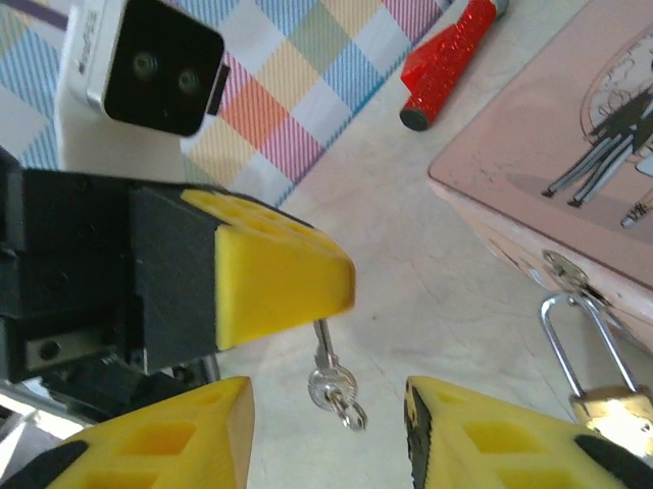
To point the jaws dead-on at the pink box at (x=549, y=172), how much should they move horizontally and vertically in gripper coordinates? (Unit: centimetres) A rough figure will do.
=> 10 cm to the right, then 2 cm up
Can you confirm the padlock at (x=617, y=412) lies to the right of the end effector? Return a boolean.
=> true
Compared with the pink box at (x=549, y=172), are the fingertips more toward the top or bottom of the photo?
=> bottom
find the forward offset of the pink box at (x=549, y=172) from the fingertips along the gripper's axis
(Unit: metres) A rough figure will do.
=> 0.11 m
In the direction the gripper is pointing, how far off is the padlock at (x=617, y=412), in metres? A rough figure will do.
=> 0.05 m
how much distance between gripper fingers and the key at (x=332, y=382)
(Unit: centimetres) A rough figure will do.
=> 3 cm
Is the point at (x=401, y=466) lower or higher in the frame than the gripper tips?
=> lower
